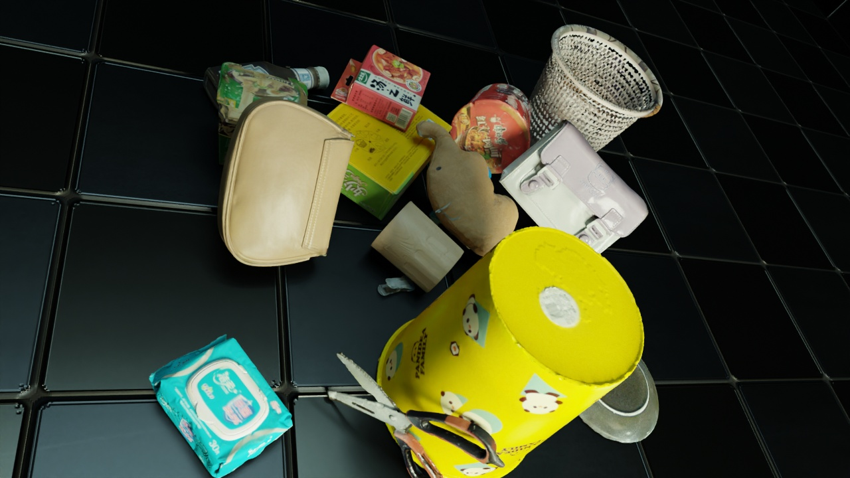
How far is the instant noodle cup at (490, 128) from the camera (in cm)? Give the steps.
Edges: (462, 149), (523, 92)
Real size: about 14.4 cm
Apparent size = sqrt((523 - 462)^2 + (149 - 92)^2) = 83 px
Focal length: about 610 px
Distance = focal length * real size / apparent size = 610 * 14.4 / 83 = 105.8 cm
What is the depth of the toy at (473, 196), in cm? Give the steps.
Edges: (417, 124), (499, 242)
Real size: about 21.6 cm
Apparent size = sqrt((499 - 417)^2 + (242 - 124)^2) = 144 px
Distance = focal length * real size / apparent size = 610 * 21.6 / 144 = 91.5 cm
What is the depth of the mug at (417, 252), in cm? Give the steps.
Edges: (389, 221), (448, 272)
Real size: about 11.1 cm
Apparent size = sqrt((448 - 389)^2 + (272 - 221)^2) = 78 px
Distance = focal length * real size / apparent size = 610 * 11.1 / 78 = 86.8 cm
